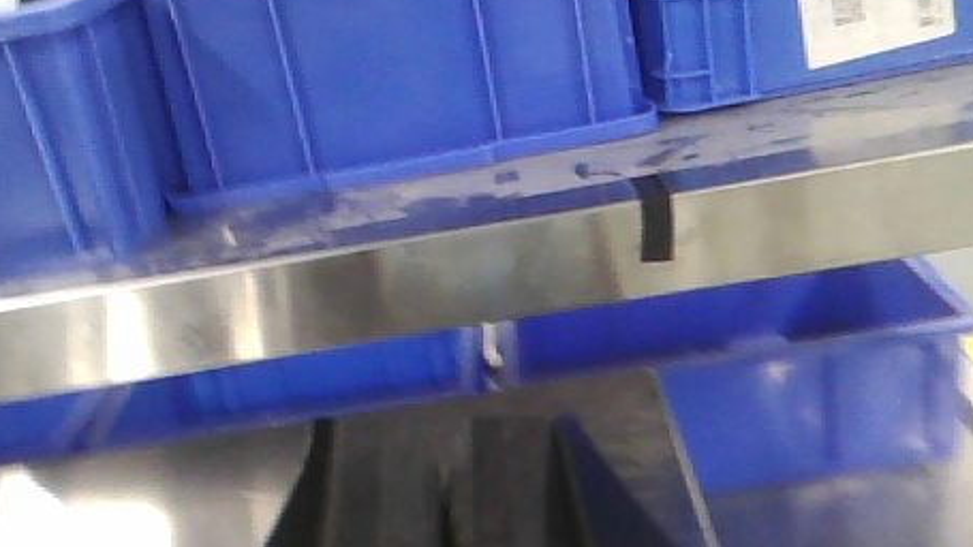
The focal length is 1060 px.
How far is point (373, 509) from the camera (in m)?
0.101
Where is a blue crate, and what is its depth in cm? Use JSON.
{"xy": [441, 43], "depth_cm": 72.0}
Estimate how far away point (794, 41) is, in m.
0.769
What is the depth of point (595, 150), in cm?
71.8
